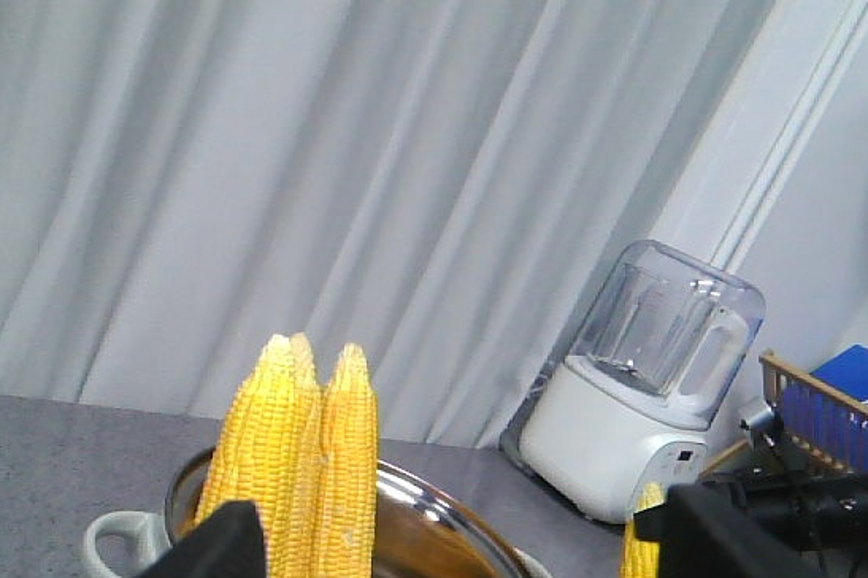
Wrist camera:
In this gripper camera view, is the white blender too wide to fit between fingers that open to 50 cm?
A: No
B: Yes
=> A
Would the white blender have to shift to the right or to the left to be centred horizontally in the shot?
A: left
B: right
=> A
